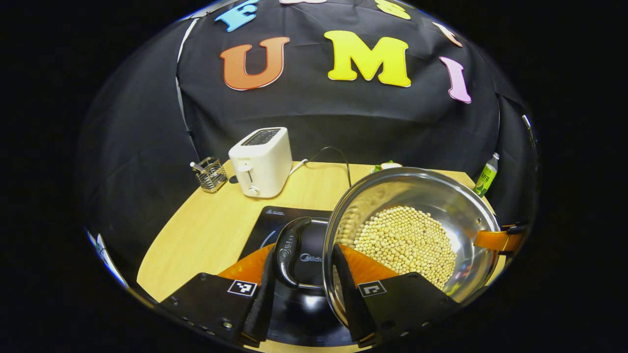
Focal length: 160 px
Tell me the distance between the point at (x=412, y=192) and the black induction cooktop at (x=274, y=221).
A: 5.3 in
B: 10.2 in
Answer:
B: 10.2 in
Which has more distance from the camera: the steel pot at (x=441, y=196) or the white toaster at (x=262, y=162)?
A: the steel pot
B: the white toaster
Answer:
B: the white toaster
Can you estimate how far the white toaster at (x=262, y=162) is from the wooden table at (x=206, y=230)?
A: 4.7 in
B: 9.7 in
C: 2.3 in
D: 1.1 in
Answer:
B: 9.7 in
How far into the scene is the black induction cooktop at (x=274, y=221), counting from the camera?
A: 48.0 in
B: 23.7 in
C: 11.7 in
D: 97.3 in
Answer:
C: 11.7 in
